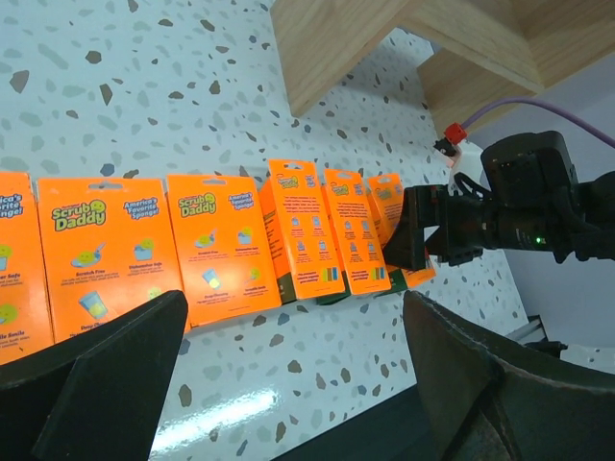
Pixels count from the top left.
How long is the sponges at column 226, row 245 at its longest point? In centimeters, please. 15.2cm
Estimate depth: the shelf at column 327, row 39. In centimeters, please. 49.6cm
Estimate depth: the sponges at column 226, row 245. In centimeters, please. 38.5cm
